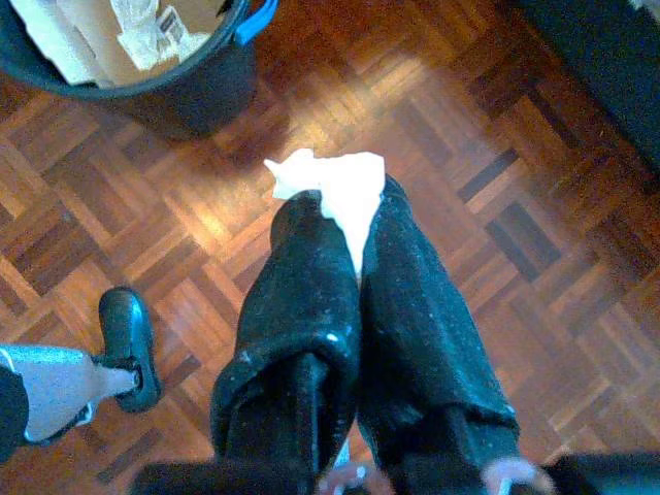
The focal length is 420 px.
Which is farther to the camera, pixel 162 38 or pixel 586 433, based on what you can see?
pixel 586 433

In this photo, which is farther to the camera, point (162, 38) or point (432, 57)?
point (432, 57)

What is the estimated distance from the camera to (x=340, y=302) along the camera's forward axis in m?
0.056

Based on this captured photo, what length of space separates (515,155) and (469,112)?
0.344 ft

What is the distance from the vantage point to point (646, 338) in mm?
705

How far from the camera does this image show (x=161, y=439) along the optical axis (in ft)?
2.154

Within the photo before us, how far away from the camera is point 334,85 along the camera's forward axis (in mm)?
671

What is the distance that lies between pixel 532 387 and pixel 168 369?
23.89 inches

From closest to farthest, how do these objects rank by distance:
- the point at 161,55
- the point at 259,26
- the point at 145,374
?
the point at 259,26
the point at 161,55
the point at 145,374

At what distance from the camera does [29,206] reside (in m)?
0.657

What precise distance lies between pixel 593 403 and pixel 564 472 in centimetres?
82.1

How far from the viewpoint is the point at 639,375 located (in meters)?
0.704

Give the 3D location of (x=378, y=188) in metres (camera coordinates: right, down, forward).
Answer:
(0.009, -0.010, 0.075)

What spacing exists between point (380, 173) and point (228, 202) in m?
0.613

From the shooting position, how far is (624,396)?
704mm

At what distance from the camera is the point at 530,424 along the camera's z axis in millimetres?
701

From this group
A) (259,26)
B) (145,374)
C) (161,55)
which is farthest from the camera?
(145,374)

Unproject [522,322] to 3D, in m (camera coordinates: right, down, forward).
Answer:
(0.333, 0.133, 0.698)

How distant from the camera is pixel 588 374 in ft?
2.307

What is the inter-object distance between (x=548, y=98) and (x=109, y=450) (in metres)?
0.913

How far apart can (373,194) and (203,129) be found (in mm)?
593

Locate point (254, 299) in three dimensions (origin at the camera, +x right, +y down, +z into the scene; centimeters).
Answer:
(-1.0, 0.8, 5.9)
